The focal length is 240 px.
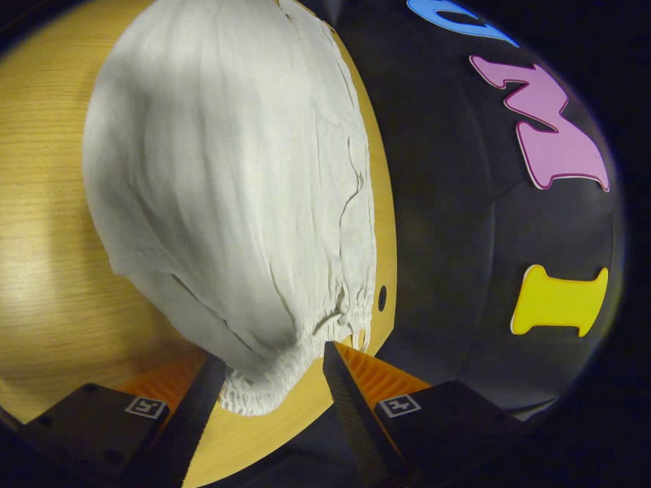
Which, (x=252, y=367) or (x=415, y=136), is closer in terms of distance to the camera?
(x=252, y=367)

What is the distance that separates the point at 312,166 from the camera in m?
0.214

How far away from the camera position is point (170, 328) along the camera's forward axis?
0.106m

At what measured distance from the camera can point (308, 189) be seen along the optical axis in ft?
0.679

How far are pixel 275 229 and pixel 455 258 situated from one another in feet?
1.426

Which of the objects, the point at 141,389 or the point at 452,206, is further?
the point at 452,206

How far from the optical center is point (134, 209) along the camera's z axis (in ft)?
0.303

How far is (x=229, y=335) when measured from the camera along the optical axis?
127 millimetres

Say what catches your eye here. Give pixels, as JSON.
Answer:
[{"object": "elastic waist", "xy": [268, 390]}]

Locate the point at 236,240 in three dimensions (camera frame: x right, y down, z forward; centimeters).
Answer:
(-5.4, -0.3, 13.8)

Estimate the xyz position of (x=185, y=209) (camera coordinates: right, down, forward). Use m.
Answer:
(-0.077, -0.022, 0.114)

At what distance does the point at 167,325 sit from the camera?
4.11 inches

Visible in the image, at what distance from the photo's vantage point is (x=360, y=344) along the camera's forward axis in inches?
13.74

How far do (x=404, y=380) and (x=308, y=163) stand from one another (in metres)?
0.204

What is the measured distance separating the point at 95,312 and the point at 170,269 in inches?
1.99

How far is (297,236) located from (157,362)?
14.6cm

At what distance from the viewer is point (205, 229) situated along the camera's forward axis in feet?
0.404
